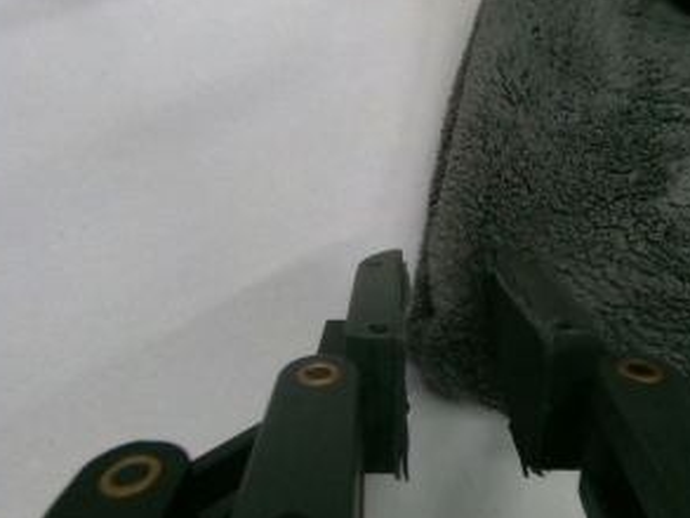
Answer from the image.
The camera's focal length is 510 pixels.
The distance between the lens and the surface at x=632, y=123 is 13 centimetres.
The distance between the lens and the surface at x=615, y=5 is 15 centimetres.
The distance between the lens and the surface at x=413, y=387 is 10 centimetres.
The distance between the lens and the surface at x=74, y=295 is 12 centimetres.
The distance between the lens and the surface at x=580, y=248 is 11 centimetres.
The distance between the lens and the surface at x=495, y=401 is 10 centimetres.
